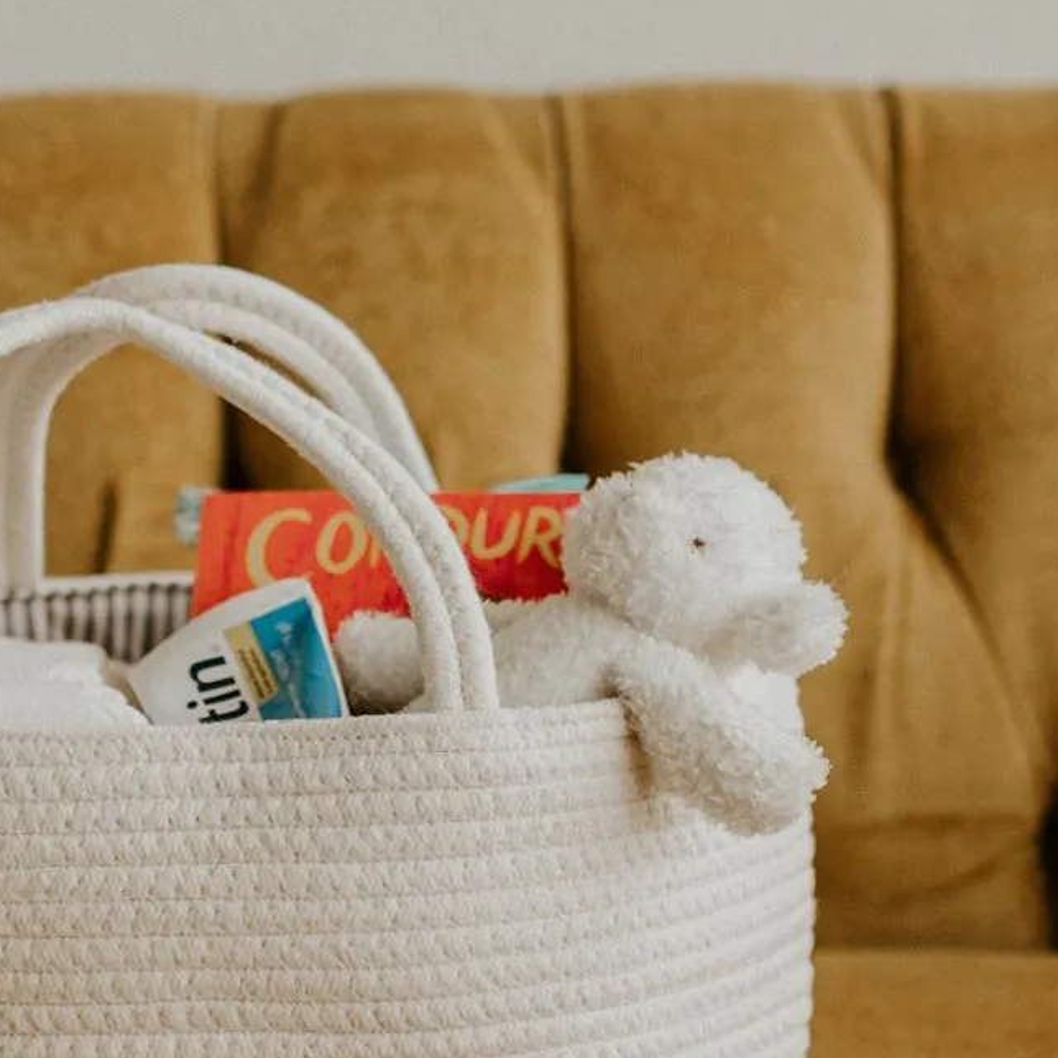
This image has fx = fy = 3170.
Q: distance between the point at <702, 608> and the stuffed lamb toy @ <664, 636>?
It's about 15 mm.
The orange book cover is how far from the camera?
The camera is 1060 mm from the orange book cover.
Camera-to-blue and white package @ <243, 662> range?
Depth: 980 mm.
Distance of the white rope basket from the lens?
Depth: 876 mm.
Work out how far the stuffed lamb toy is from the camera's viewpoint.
The depth is 926 mm.
